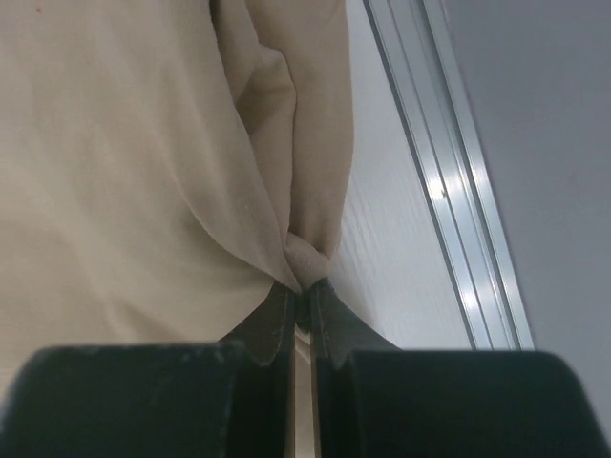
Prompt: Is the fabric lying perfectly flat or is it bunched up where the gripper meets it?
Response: Bunched up

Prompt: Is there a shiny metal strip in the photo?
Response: Yes, there is.

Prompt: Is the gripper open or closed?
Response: The gripper is closed, pinching some fabric.

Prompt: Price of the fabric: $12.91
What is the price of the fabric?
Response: The fabric's price is $12.91.

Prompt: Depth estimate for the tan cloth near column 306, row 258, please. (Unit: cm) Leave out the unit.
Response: 13.3

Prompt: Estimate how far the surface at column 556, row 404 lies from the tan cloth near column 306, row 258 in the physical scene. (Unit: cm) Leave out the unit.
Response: 10.5

